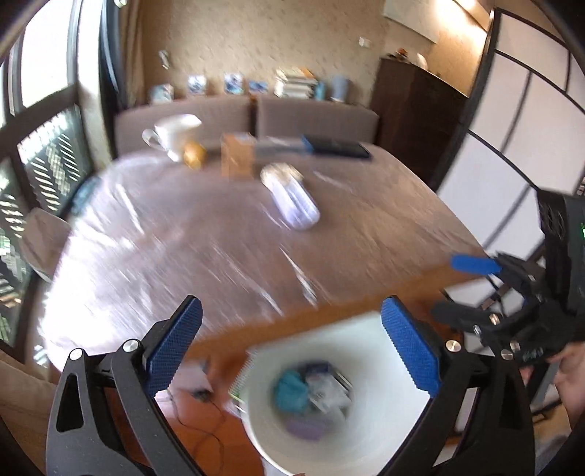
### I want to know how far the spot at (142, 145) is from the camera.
114.2 cm.

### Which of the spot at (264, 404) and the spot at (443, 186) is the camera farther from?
The spot at (443, 186).

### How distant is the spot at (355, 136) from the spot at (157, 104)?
142.5 cm.

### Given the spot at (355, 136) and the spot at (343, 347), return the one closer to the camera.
The spot at (343, 347).

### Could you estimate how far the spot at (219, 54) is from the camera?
111.8 cm.

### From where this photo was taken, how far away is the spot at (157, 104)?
103.8 cm.

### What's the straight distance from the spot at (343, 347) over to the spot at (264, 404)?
18.3 cm.

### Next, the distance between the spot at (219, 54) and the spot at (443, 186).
169.1 cm.

